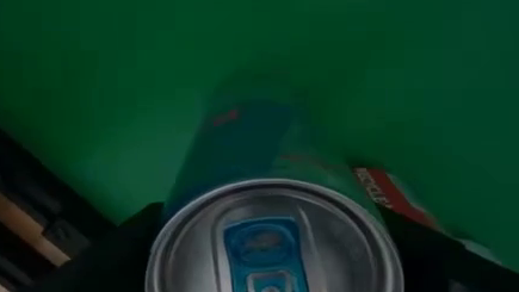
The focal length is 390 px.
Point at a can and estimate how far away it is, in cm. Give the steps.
Pixel: (276, 281)
Endpoints: (160, 232), (384, 230)
Size in pixels = √((384 - 160)² + (232 - 230)²) = 224 px
Real size ≈ 4.3 cm
Depth = focal length × real size / size in pixels = 390 × 4.3 / 224 = 7.5 cm
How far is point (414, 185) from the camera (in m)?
0.20
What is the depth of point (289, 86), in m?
0.19
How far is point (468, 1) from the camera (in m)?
0.17
